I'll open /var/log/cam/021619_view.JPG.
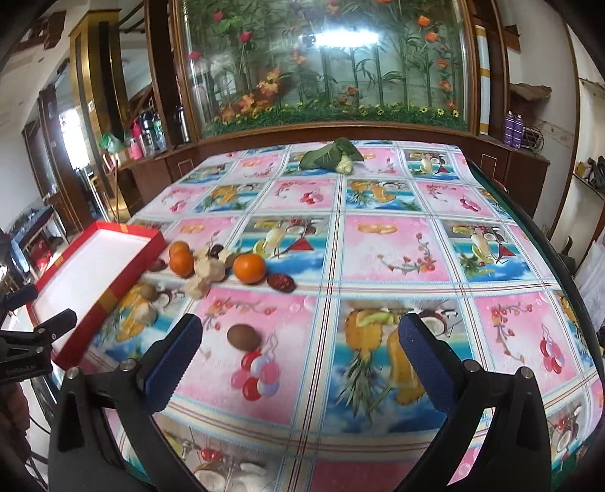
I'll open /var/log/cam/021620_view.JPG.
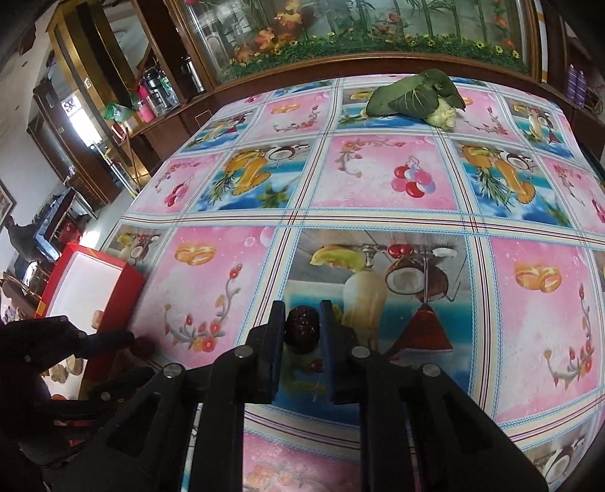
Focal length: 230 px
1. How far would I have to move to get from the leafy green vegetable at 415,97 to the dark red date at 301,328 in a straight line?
28.9 centimetres.
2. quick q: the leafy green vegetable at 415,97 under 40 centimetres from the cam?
Yep.
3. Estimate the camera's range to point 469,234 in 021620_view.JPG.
13.6 centimetres.
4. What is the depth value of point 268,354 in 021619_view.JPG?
18.0 centimetres.
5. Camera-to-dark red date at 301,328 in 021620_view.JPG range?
11.9 centimetres.
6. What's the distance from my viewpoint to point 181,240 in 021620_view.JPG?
22.1 centimetres.
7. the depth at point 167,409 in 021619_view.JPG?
13.5 centimetres.
